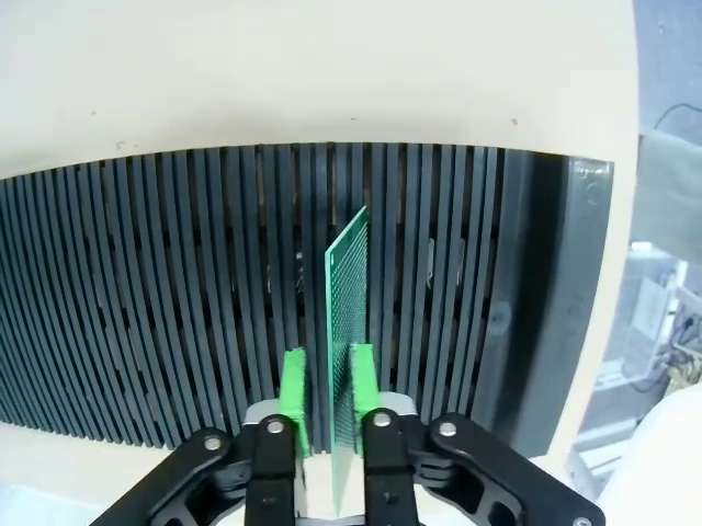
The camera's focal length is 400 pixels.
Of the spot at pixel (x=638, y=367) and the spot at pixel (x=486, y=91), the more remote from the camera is the spot at pixel (x=638, y=367).
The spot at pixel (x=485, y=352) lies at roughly 20.4 centimeters from the camera.
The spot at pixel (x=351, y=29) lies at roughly 16.8 centimeters from the camera.
